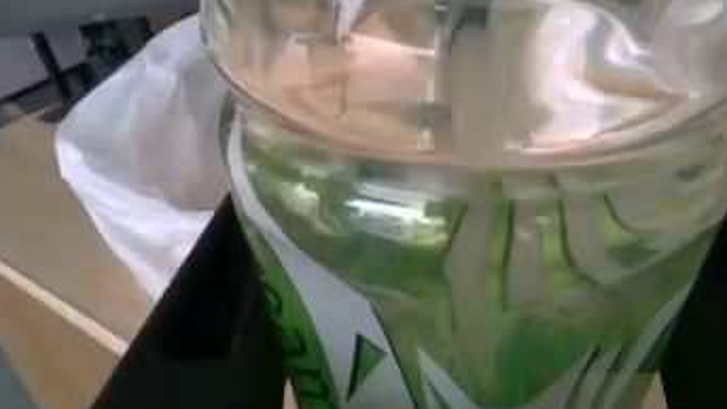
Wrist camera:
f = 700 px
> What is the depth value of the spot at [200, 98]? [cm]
about 51.1 cm
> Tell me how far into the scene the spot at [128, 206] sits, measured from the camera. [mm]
about 416 mm
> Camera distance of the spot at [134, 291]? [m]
about 0.516 m
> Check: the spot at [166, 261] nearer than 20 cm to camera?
no
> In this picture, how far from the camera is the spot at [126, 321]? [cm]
about 48.3 cm
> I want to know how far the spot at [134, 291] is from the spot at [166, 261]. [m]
about 0.133 m
